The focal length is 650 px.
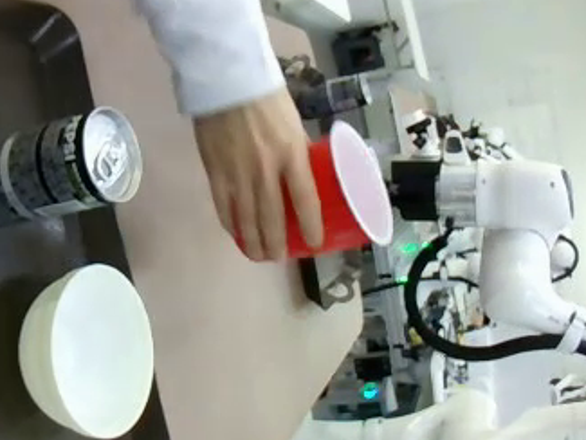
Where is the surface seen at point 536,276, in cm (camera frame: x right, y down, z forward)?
(29.2, 6.5, 74.5)

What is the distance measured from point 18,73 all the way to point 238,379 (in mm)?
405

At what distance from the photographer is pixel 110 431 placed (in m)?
0.396

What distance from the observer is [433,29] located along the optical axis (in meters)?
5.024

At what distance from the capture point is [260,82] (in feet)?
1.504

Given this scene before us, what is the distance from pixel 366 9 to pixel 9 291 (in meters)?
4.643

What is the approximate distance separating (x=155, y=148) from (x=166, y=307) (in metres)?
0.154

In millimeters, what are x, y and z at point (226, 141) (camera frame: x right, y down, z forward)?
(-48, -57, 471)

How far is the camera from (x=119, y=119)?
340 mm

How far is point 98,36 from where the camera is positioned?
0.561 meters

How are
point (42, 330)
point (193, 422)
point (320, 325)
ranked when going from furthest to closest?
point (320, 325)
point (193, 422)
point (42, 330)

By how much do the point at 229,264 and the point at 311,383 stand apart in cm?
26.2

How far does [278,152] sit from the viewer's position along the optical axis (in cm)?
47.5

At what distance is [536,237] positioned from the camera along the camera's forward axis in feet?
2.478

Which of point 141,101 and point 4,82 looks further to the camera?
point 141,101

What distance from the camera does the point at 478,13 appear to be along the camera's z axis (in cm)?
486.9

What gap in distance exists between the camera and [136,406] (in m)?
0.424

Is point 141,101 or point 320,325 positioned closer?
point 141,101

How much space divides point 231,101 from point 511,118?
15.710 feet

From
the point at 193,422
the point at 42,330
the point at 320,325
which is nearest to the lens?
the point at 42,330

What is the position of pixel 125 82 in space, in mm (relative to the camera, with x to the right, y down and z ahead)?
(-155, -130, 589)

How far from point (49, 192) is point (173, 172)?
1.050 ft

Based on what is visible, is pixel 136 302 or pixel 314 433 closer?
pixel 136 302
